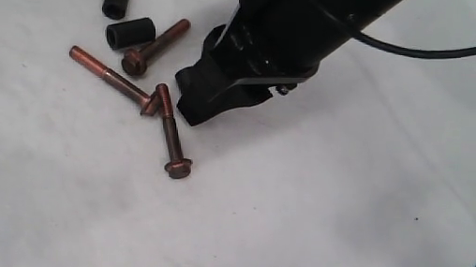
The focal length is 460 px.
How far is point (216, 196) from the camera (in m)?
0.35
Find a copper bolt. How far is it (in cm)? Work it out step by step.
Location: (150, 103)
Edges: (70, 52), (157, 111)
Size in pixels = √((157 - 70)² + (111 - 52)²) = 105 px
Physical size ≈ 7.5 cm
Depth = focal length · physical size / size in pixels = 460 · 7.5 / 105 = 32.9 cm
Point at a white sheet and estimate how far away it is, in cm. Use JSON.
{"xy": [31, 213], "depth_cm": 30.1}
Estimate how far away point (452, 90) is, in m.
0.49
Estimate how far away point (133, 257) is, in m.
0.32
